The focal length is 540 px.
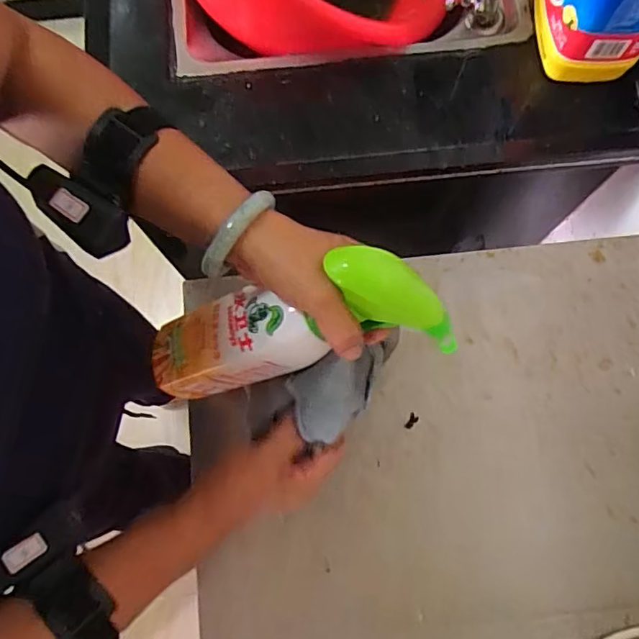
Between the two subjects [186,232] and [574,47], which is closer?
[186,232]

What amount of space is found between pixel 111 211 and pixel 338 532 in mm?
328

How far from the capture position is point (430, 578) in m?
0.469

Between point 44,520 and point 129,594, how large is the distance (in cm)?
7.7

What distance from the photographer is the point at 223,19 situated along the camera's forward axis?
62.3 cm

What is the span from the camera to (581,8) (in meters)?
0.490

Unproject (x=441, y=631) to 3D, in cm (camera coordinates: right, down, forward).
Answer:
(10.4, 26.7, 46.1)

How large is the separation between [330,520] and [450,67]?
49.1cm

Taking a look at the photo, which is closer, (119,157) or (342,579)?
(119,157)

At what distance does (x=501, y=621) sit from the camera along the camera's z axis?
18.17 inches

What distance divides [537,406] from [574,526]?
107 millimetres

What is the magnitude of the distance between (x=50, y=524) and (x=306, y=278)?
24.1cm

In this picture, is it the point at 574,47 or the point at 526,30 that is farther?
the point at 526,30

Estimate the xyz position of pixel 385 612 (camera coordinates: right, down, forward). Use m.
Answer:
(0.057, 0.253, 0.465)

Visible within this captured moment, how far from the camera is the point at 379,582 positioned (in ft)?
1.541

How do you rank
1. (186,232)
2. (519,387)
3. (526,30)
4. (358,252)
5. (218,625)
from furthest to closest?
(526,30) > (519,387) > (218,625) > (186,232) > (358,252)

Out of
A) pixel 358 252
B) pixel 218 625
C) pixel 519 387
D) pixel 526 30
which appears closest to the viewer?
pixel 358 252

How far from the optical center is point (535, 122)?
1.900ft

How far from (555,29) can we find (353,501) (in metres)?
0.496

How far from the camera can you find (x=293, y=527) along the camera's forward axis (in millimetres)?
479

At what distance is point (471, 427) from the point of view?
50.2 cm

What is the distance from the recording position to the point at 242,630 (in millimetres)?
462

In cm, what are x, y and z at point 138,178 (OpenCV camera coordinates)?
(-11.9, -9.3, 35.2)
